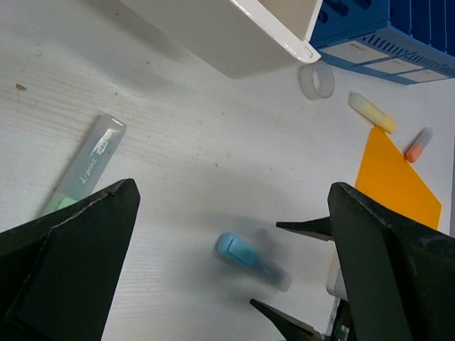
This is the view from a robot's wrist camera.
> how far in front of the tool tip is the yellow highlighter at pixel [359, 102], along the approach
Roughly 12.3 in ahead of the tips.
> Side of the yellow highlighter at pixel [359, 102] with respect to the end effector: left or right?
The yellow highlighter at pixel [359, 102]? right.
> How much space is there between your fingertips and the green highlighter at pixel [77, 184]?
My estimate: 6.8 in.
